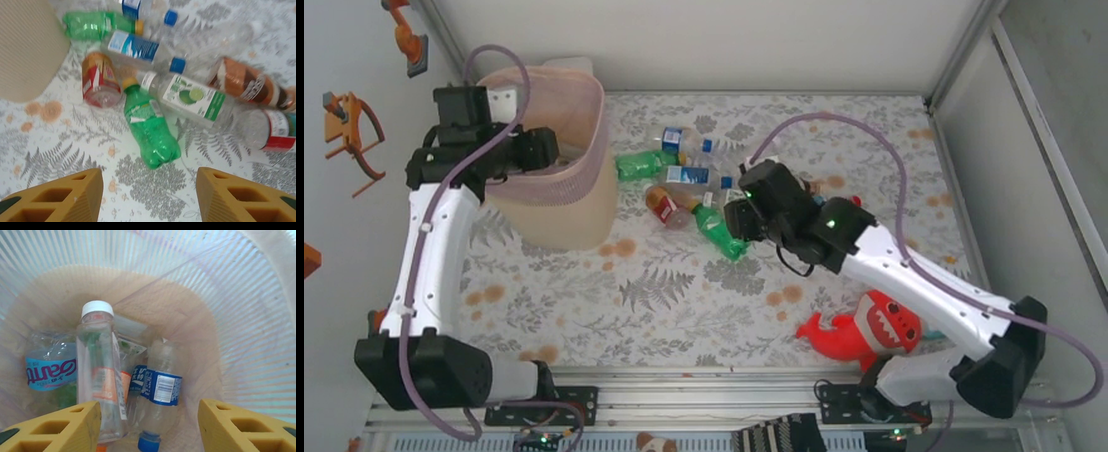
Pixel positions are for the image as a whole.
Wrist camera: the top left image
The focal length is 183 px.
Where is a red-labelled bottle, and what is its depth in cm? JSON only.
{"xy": [99, 79], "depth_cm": 29.8}
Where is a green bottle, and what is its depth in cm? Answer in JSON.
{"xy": [150, 129], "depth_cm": 27.9}
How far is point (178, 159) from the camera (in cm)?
31.4
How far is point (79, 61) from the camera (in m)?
0.397
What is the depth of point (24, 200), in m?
0.061
